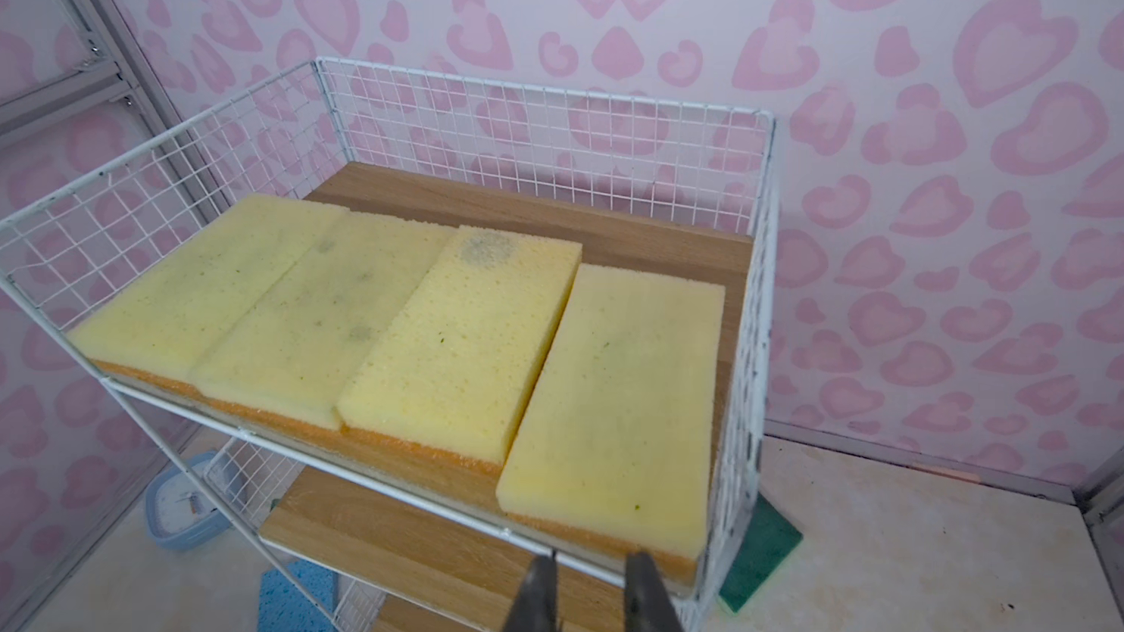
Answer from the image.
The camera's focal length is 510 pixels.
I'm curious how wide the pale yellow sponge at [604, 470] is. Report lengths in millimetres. Just about 69 mm.
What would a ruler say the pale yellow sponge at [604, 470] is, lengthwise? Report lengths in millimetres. Looks like 113 mm.
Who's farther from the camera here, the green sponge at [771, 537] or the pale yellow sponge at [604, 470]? My answer is the green sponge.
